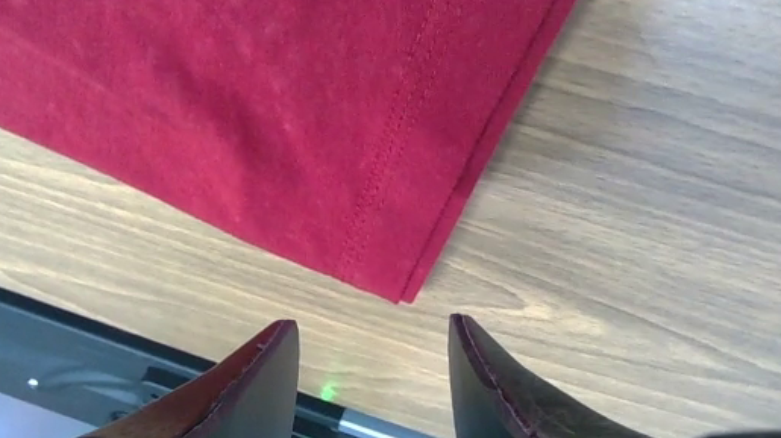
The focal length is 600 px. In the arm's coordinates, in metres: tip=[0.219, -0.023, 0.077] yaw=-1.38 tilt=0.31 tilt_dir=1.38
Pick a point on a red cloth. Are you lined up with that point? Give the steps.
Red cloth: pixel (301, 64)
Where the gripper would land: (419, 210)
Error right in the image ≈ -0.034 m
Error up in the image ≈ 0.042 m
Image right, in the arm's axes = (cos(yaw), sin(yaw)) = (cos(-1.38), sin(-1.38)) = (0.190, -0.982)
Image up, in the arm's axes = (-sin(yaw), cos(yaw)) = (0.982, 0.190)
Move = error right × image right + error up × image up = -0.034 × (0.190, -0.982) + 0.042 × (0.982, 0.190) = (0.035, 0.041) m
New position = tip + move = (0.219, -0.023) + (0.035, 0.041) = (0.254, 0.018) m
Distance to move = √(0.035² + 0.041²) = 0.054 m
Lined up (within 0.02 m)? 0.054 ≥ 0.02, so no
